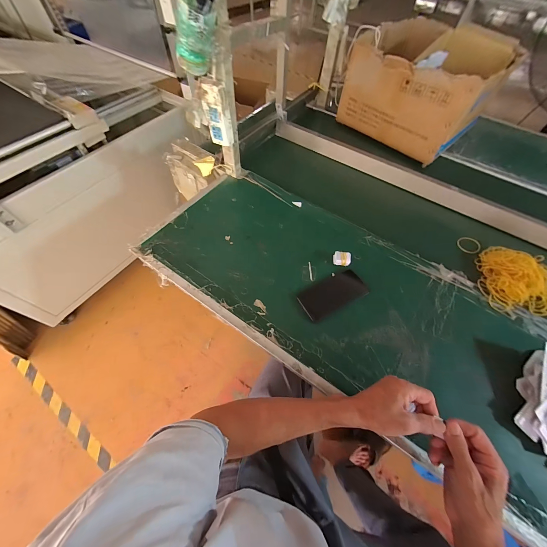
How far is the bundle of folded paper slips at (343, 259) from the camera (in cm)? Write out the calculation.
Edge pixels: (332, 258), (351, 258)
Real size across the view: about 4.6 cm
Size in the image = 351 - 332 = 19 px
Focal length: about 240 px
Depth = focal length * real size / size in the image = 240 * 4.6 / 19 = 58.1 cm
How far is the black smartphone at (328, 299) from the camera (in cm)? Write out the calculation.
Edge pixels: (303, 310), (358, 277)
Real size across the view: about 15.1 cm
Size in the image = sqrt((358 - 303)^2 + (310 - 277)^2) = 64 px
Depth = focal length * real size / size in the image = 240 * 15.1 / 64 = 56.6 cm
